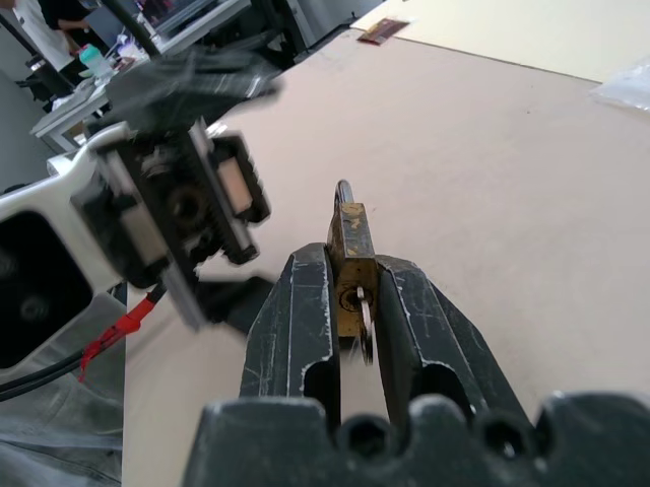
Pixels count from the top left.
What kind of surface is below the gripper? It is a plain, pale beige tabletop.
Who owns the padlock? The photo can't show that.
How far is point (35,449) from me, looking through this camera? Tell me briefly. Approximately 509 mm.
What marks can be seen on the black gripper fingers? Light scratches and worn edges.
